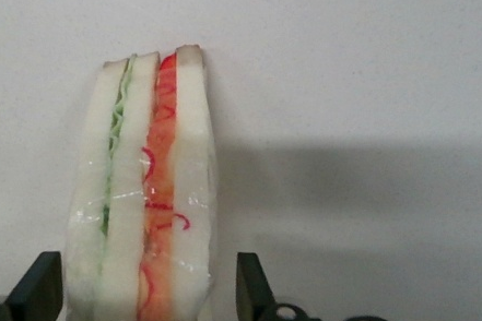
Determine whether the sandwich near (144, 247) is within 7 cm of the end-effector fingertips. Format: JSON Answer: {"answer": true}
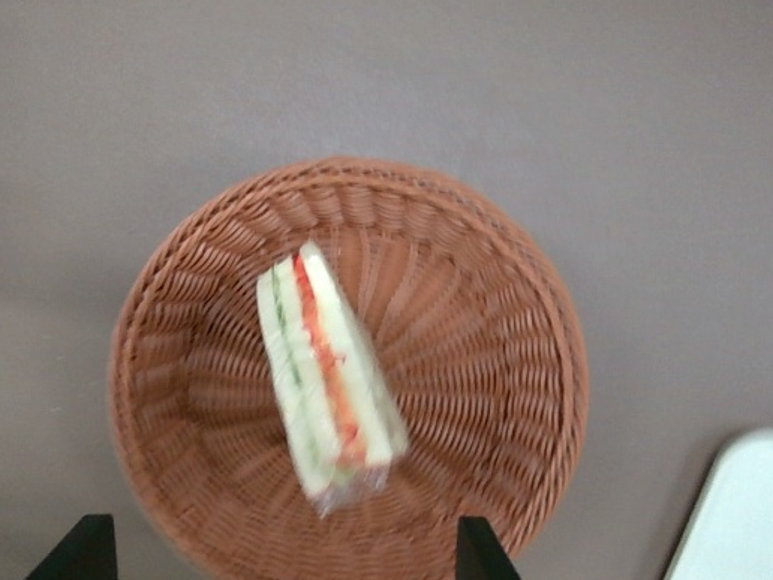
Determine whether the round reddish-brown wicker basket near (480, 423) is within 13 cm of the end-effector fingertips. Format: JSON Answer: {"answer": false}
